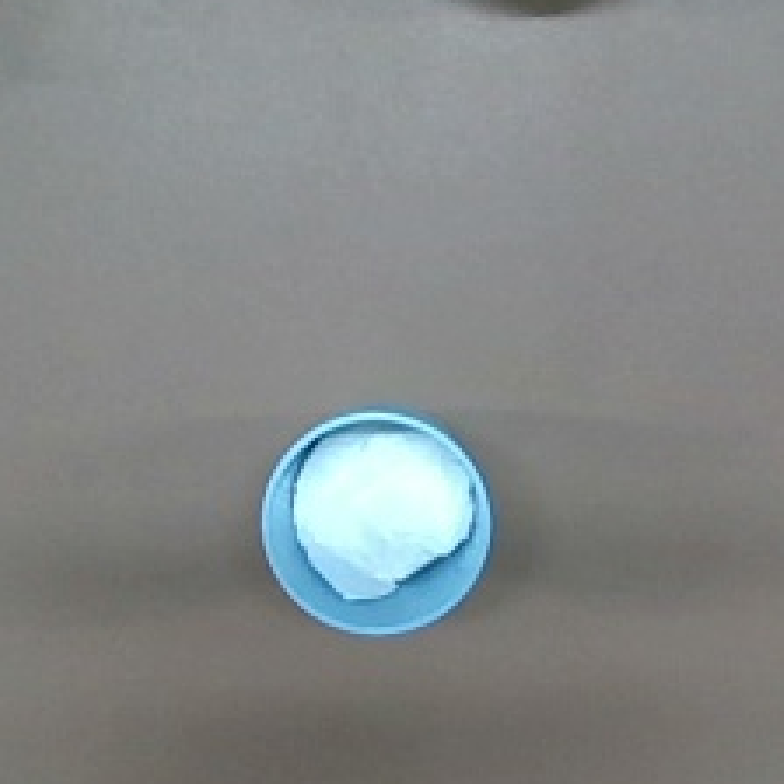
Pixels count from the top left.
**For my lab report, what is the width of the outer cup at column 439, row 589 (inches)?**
3.3 in

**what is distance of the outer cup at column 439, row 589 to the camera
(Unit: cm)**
50.3 cm

